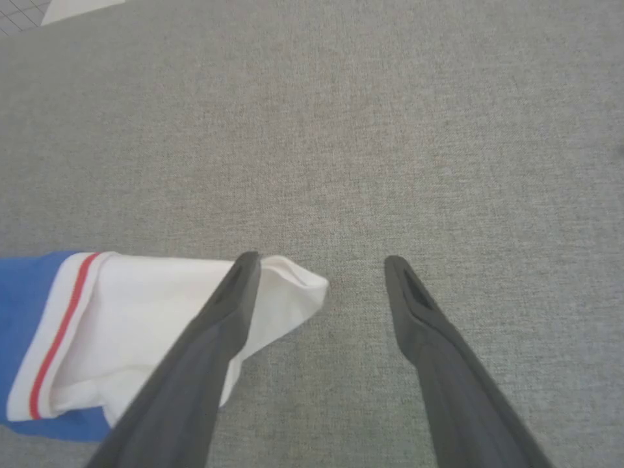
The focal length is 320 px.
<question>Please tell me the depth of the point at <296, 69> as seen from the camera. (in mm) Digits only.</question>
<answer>196</answer>
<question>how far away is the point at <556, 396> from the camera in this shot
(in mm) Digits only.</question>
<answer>125</answer>
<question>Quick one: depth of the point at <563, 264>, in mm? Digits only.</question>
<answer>139</answer>
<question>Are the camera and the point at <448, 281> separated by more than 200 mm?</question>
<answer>No.</answer>
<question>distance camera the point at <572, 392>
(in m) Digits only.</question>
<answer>0.125</answer>
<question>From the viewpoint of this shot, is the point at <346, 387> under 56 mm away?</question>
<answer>No.</answer>
